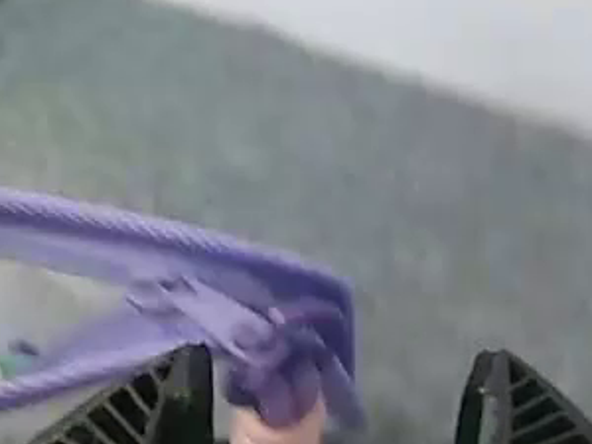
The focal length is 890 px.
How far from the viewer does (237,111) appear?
0.481m

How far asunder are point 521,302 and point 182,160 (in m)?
0.181

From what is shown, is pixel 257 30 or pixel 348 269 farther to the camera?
pixel 257 30

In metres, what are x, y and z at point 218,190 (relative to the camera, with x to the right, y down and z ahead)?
(-0.038, -0.015, 0.434)

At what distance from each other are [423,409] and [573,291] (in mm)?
93

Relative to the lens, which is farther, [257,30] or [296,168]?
[257,30]

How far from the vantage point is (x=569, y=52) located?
486mm

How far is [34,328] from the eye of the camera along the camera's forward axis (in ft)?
1.221

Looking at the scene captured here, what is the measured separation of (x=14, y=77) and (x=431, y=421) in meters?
0.310

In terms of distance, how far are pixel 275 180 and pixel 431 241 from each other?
0.275 ft

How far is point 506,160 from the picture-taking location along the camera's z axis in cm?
45.0

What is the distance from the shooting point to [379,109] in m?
0.481

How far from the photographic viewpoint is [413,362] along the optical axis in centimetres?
36.0

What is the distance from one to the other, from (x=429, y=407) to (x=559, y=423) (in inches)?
9.59

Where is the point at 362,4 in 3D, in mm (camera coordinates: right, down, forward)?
(40, -131, 531)

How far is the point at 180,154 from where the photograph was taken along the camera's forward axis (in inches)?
17.86

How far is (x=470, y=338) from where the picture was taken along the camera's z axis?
36.8 centimetres

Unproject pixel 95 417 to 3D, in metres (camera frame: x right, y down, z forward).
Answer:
(-0.025, 0.024, 0.110)

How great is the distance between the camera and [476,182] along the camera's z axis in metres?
0.437

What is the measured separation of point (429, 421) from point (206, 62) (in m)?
0.264
